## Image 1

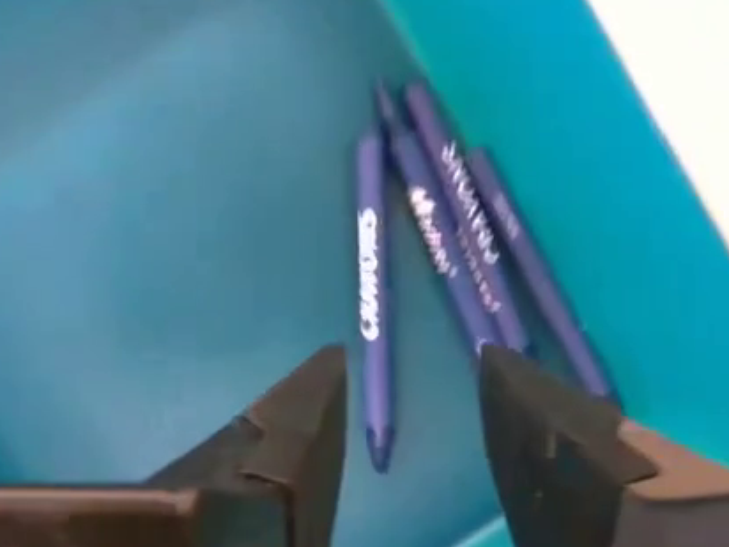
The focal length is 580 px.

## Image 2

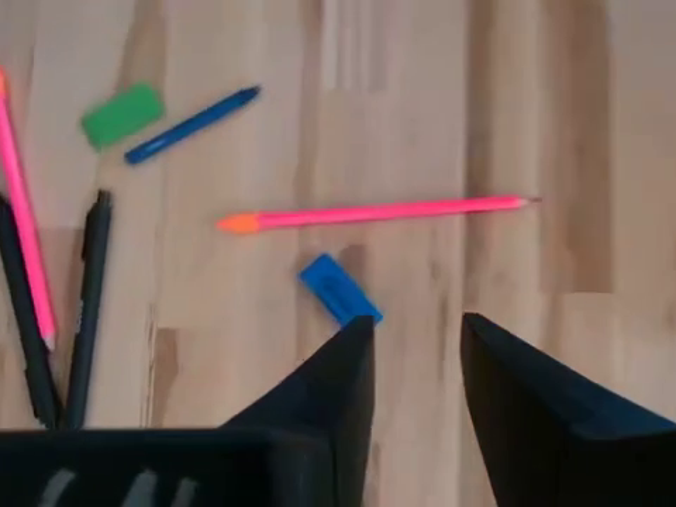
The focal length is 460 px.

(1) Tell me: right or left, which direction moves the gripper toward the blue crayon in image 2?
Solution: left
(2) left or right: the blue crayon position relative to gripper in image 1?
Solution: right
